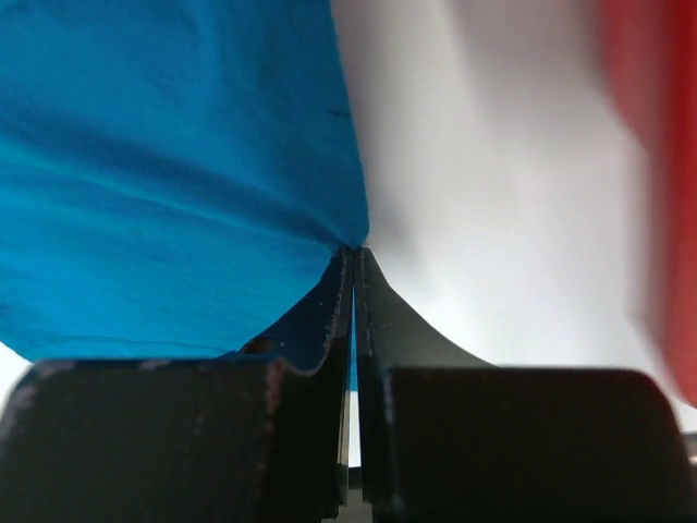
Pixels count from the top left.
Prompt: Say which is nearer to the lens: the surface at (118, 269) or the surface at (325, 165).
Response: The surface at (325, 165).

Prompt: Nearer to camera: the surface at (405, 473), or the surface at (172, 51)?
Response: The surface at (405, 473).

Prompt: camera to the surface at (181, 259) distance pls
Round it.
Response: 18 centimeters.

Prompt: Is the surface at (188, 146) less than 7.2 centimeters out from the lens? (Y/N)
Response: N.

